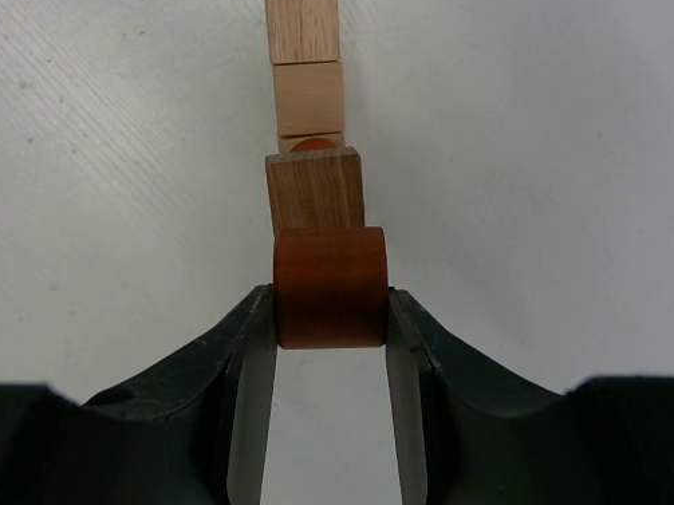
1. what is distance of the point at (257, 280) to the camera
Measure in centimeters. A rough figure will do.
29cm
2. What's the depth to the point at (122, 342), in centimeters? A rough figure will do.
29cm
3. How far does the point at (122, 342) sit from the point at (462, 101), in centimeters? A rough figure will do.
22cm
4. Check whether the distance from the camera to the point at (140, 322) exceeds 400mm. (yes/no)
No
